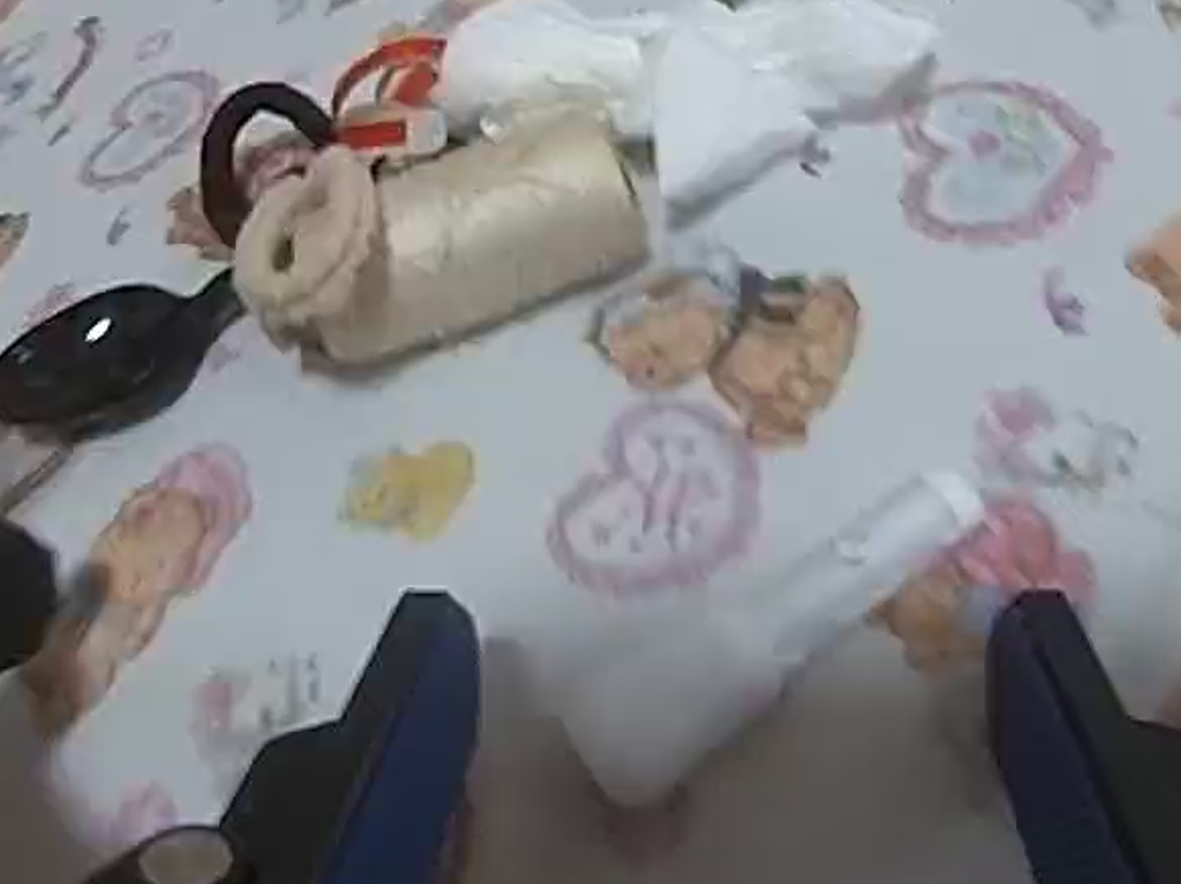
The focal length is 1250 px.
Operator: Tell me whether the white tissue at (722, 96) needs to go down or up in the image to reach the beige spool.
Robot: down
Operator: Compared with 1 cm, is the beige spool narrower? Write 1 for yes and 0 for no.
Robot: 0
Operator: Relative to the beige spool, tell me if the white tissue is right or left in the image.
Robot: right
